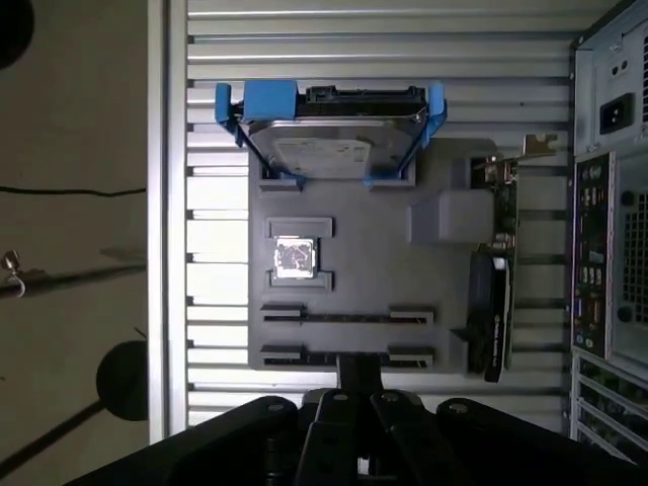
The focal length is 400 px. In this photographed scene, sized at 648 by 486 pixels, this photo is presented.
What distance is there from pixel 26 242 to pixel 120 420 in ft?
2.009

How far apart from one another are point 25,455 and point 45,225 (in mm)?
687

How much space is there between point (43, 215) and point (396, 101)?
133.8 centimetres

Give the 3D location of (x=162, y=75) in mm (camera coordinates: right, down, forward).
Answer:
(-147, -156, 360)

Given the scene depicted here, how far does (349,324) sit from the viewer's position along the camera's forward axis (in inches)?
13.84

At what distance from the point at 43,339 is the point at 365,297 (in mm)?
1260

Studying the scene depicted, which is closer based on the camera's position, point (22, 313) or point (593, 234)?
point (593, 234)

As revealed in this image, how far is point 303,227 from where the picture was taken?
343 millimetres

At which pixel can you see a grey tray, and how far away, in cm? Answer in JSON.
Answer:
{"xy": [386, 263], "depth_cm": 35.0}

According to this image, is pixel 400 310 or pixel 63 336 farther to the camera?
pixel 63 336

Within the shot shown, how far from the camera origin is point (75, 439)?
1.210 m

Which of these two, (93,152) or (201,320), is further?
(93,152)

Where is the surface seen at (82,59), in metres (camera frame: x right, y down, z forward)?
(-0.725, -0.563, 1.184)

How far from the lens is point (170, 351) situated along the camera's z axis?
14.49 inches

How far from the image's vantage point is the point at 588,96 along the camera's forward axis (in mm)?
337

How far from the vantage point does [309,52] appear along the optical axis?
35.6cm

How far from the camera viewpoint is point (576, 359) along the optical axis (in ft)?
1.098

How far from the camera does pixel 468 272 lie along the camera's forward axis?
0.347m
